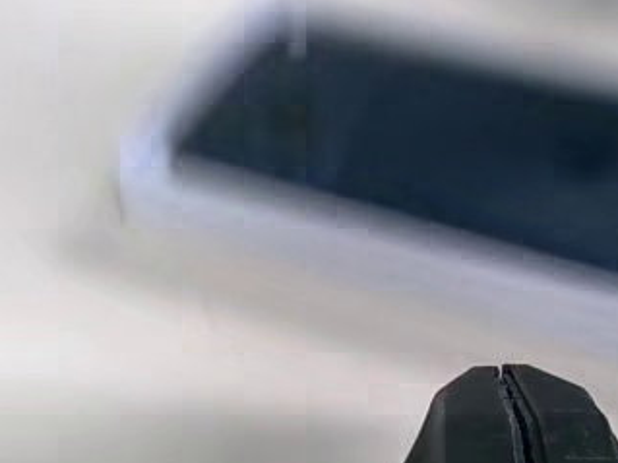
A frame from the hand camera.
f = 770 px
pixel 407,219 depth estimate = 14.6 cm
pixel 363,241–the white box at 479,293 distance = 2.4 cm
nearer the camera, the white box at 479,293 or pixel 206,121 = the white box at 479,293
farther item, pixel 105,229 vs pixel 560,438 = pixel 105,229
